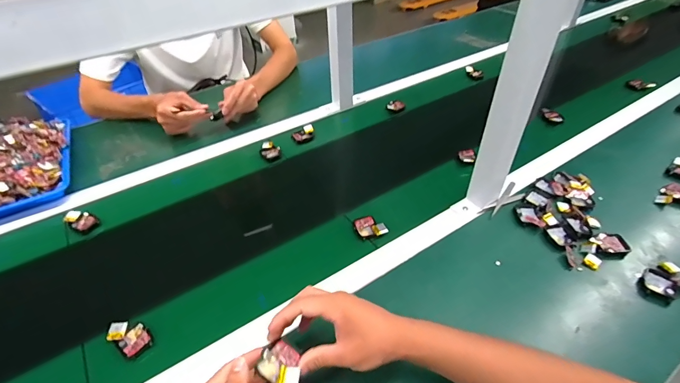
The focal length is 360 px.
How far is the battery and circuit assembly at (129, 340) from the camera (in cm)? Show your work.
Opposite edges: (106, 338), (153, 338)
True size ~ 6.1 cm
Apparent size = 153 - 106 = 47 px
Depth = focal length * true size / apparent size = 360 * 6.1 / 47 = 46.7 cm
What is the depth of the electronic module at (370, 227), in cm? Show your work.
Opposite edges: (353, 227), (386, 227)
True size ~ 5.5 cm
Apparent size = 386 - 353 = 33 px
Depth = focal length * true size / apparent size = 360 * 5.5 / 33 = 60.0 cm
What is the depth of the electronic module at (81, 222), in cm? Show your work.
Opposite edges: (65, 214), (96, 227)
True size ~ 5.8 cm
Apparent size = sqrt((96 - 65)**2 + (227 - 214)**2) = 34 px
Depth = focal length * true size / apparent size = 360 * 5.8 / 34 = 61.4 cm
